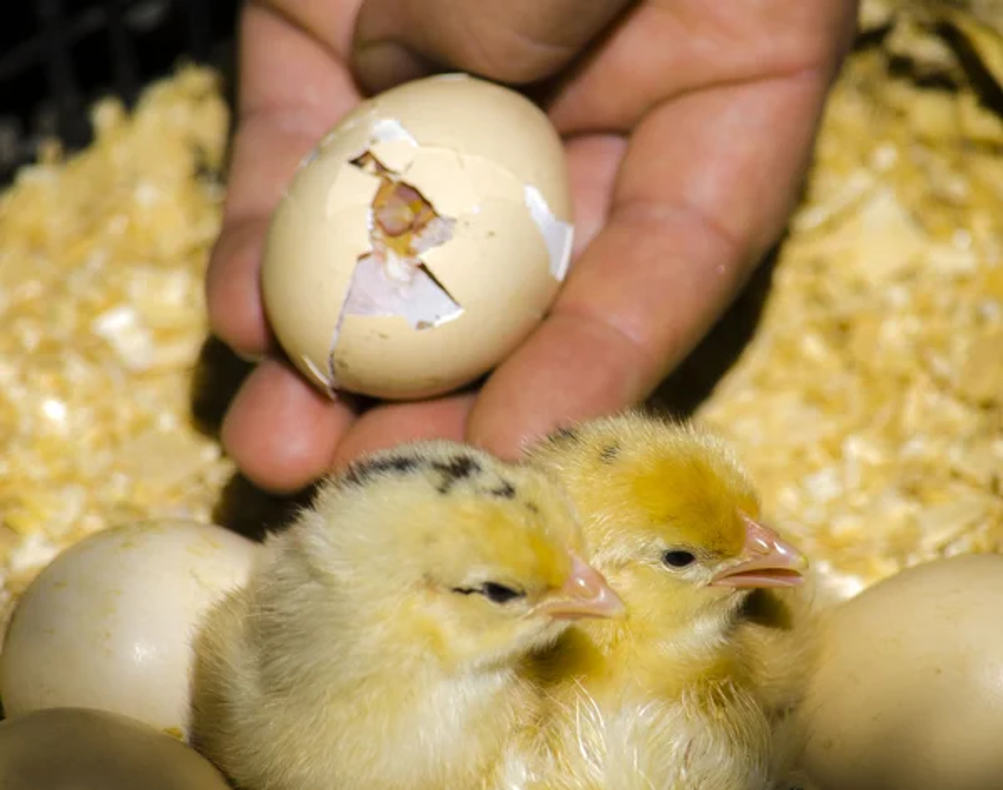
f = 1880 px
The distance of pixel (166, 605) from the unhatched egg near (420, 239) is about 6.1 cm.
The distance of pixel (428, 171) from pixel (895, 209) is about 11.7 cm.
The unhatched egg near (420, 239) lies at roughly 26.4 cm from the camera.
Looking through the camera, pixel (166, 605) is about 25.5 cm away.
